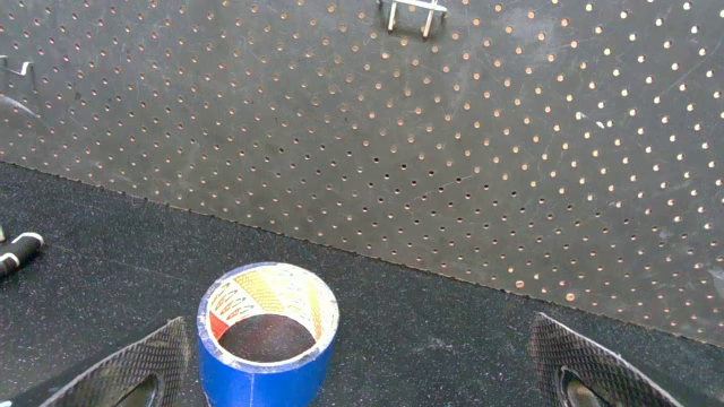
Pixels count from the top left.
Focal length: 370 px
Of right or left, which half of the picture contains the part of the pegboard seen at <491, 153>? right
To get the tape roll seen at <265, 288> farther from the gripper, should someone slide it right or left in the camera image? left
